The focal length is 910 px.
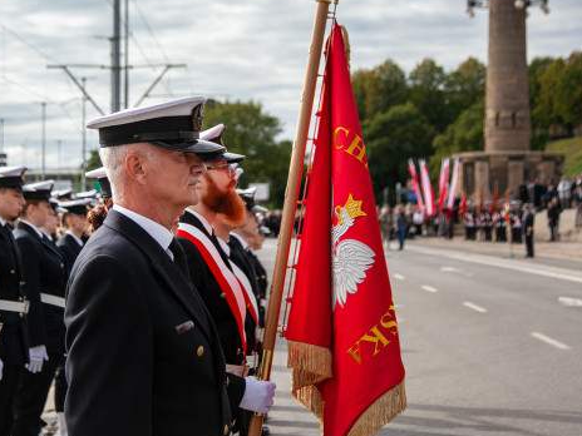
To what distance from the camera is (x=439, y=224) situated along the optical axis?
59.0 metres

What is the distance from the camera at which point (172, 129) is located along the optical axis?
9.17 ft

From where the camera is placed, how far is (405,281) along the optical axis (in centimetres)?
2363

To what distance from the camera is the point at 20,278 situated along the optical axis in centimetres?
611

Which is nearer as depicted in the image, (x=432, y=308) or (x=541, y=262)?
(x=432, y=308)

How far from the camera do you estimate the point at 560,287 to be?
20.2 metres

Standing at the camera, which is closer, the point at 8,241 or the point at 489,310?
the point at 8,241

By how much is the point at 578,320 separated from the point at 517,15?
45259 millimetres

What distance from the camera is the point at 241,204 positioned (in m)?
4.54

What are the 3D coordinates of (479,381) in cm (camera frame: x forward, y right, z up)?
(975, 203, -176)

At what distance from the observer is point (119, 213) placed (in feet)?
8.95

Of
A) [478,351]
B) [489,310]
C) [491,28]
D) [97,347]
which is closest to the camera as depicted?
[97,347]

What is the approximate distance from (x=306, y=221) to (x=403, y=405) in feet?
3.26

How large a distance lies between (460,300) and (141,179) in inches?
638

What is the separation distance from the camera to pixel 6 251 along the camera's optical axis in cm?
589

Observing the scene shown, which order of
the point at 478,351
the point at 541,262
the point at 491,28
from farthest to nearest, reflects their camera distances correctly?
the point at 491,28
the point at 541,262
the point at 478,351

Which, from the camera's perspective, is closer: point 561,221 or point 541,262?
point 541,262

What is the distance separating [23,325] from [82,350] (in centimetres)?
379

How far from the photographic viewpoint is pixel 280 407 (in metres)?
8.96

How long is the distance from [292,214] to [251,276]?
87.8 inches

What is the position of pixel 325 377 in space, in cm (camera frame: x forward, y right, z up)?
(428, 16, -76)

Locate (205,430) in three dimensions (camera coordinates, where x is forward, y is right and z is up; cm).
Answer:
(268, -25, -63)

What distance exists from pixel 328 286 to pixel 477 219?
47892 mm
